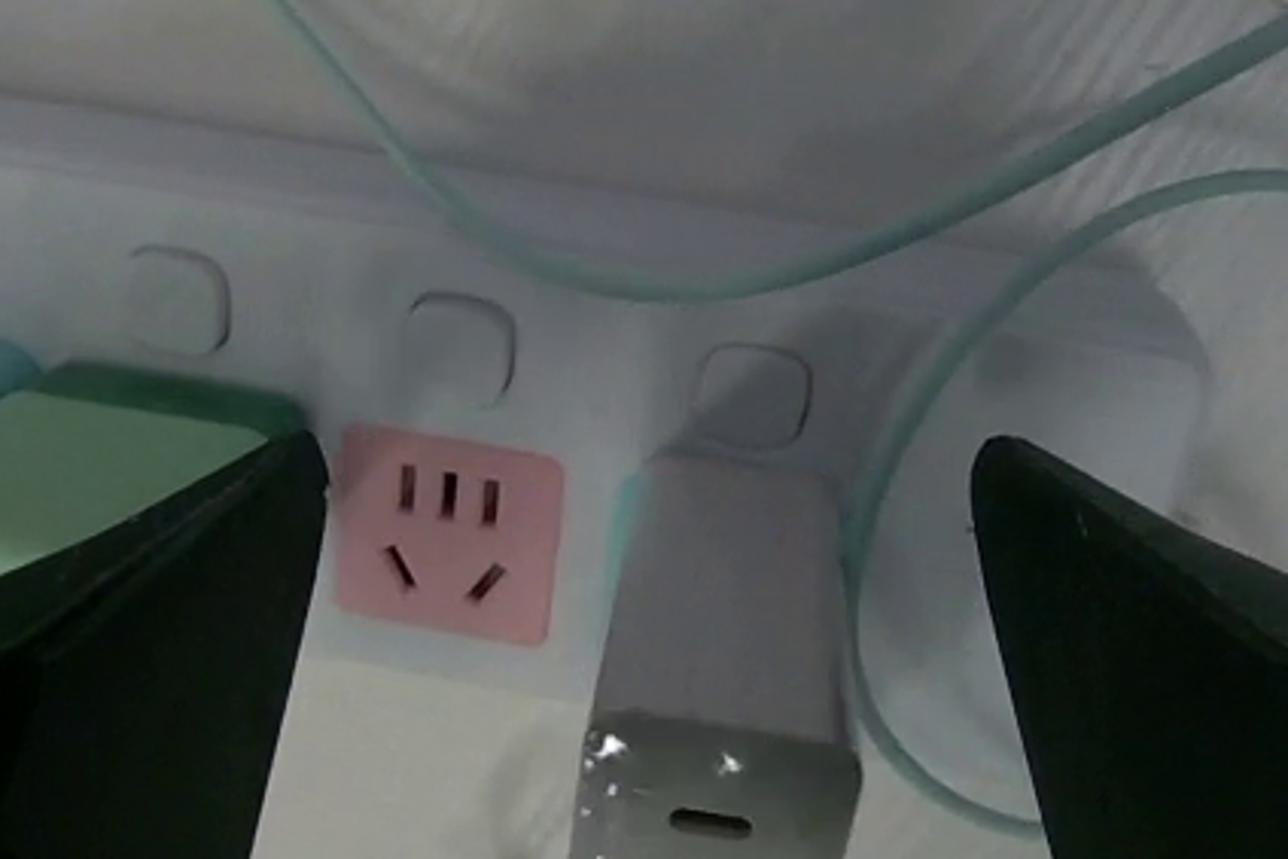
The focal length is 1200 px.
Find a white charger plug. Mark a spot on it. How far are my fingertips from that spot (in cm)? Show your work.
Where the fingertips would meet: pixel (646, 468), depth ≈ 14.9 cm
White charger plug: pixel (729, 671), depth ≈ 12.7 cm
Ahead = object depth − fingertip depth = 12.7 − 14.9 = -2.2 cm
Right of the fingertips ≈ 0.9 cm
Down from the fingertips ≈ 1.9 cm
Straight-line distance = √(ahead² + right² + down²) = √((-2.2)² + 0.9² + 1.9²) = 3.0 cm
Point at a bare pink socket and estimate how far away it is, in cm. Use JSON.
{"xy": [449, 531], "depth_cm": 17.6}
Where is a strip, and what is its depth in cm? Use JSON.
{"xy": [269, 187], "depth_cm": 16.4}
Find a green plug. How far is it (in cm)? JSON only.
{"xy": [59, 476], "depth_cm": 14.6}
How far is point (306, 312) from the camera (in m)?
0.166
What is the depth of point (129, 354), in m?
0.171
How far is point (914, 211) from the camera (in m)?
0.184
